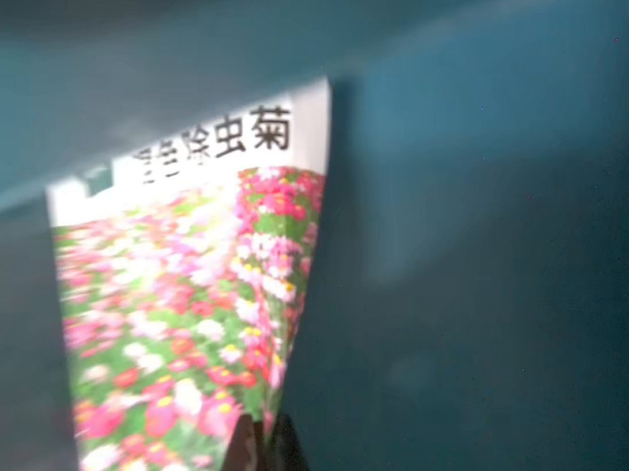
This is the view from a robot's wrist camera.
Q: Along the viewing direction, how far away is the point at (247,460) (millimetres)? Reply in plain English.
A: The estimated depth of the point at (247,460) from the camera is 79 millimetres.
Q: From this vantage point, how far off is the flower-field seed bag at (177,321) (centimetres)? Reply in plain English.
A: Along the camera's viewing axis, the flower-field seed bag at (177,321) is 11.1 centimetres out.
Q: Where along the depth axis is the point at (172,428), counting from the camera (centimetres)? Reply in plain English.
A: The range from the camera to the point at (172,428) is 11.0 centimetres.
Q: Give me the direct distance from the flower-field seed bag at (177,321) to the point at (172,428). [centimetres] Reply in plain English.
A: The vector from the flower-field seed bag at (177,321) to the point at (172,428) has a length of 2.9 centimetres.
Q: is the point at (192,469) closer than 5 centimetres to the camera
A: no
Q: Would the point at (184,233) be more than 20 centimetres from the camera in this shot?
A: no
